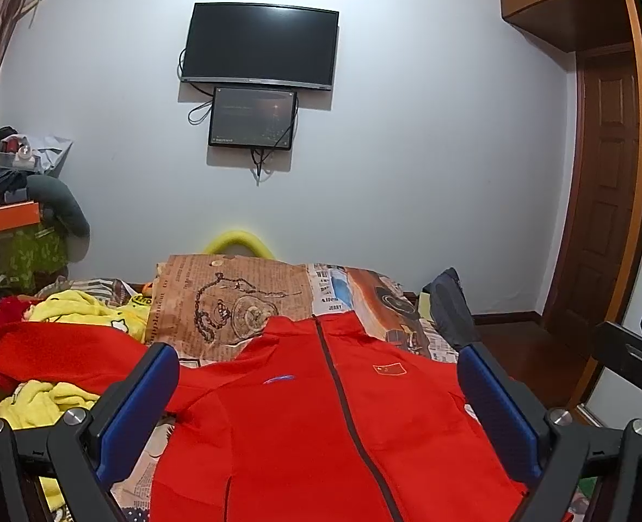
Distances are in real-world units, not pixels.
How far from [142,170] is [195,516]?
1.572 meters

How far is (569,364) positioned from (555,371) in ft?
0.587

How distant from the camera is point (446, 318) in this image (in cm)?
165.9

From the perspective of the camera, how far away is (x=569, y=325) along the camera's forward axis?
1.730 metres

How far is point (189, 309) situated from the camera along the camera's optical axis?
71.7 cm

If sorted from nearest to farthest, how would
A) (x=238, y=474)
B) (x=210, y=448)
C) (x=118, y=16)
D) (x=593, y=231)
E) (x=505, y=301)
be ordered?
(x=238, y=474) < (x=210, y=448) < (x=118, y=16) < (x=593, y=231) < (x=505, y=301)

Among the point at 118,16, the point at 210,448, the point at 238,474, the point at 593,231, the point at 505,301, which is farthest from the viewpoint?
the point at 505,301

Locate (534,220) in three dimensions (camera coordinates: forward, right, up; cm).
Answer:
(190.1, 143.2, 25.9)

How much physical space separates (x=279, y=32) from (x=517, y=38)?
4.993 feet

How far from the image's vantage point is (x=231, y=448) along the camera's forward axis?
0.398 metres

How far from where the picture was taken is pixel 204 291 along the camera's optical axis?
0.763m

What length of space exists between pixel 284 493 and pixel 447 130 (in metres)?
1.792

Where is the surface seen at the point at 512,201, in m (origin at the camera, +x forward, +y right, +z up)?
(1.826, 1.203, 0.367)

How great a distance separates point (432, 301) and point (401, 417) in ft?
4.440

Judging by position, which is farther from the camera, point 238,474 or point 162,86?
point 162,86

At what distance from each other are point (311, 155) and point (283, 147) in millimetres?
156

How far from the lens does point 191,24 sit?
47.19 inches

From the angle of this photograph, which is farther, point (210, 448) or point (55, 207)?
point (55, 207)

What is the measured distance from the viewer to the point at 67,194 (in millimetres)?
1245

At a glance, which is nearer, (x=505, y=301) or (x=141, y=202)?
(x=141, y=202)

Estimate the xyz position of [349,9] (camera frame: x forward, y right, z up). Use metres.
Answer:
(1.351, 0.147, 1.280)

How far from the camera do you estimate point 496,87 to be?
159.4 cm

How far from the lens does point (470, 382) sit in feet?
0.335
